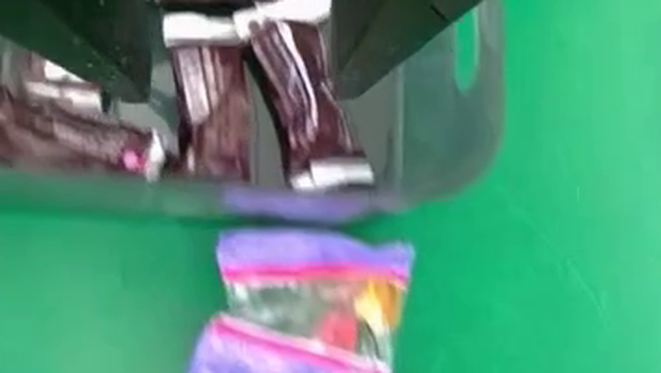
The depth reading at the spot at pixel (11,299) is twenty-one centimetres.
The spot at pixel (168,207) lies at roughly twenty-two centimetres from the camera.
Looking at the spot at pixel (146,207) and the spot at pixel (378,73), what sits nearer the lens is the spot at pixel (378,73).
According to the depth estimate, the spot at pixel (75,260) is twenty-two centimetres from the camera.
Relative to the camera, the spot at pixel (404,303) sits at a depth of twenty-three centimetres.
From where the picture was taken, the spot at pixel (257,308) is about twenty-one centimetres away.
